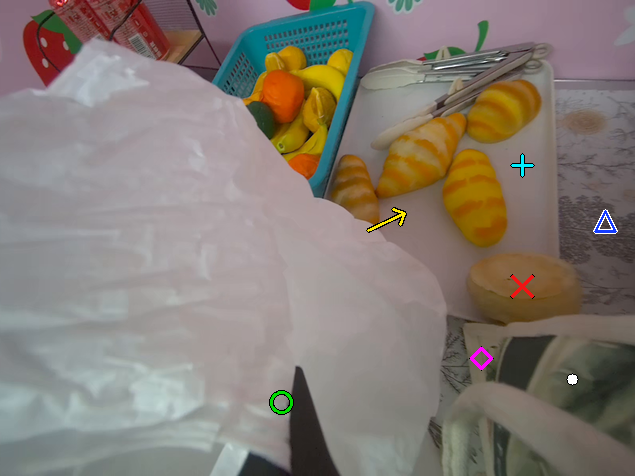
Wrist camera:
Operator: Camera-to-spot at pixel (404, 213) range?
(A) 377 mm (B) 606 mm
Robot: A
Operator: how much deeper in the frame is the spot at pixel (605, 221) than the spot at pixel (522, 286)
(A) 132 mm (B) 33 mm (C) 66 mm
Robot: C
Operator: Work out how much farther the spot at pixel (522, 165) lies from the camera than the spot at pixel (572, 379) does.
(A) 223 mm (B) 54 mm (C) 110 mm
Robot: A
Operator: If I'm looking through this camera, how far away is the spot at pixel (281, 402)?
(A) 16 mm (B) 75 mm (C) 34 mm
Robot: B
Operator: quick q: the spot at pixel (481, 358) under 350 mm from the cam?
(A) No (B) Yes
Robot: B
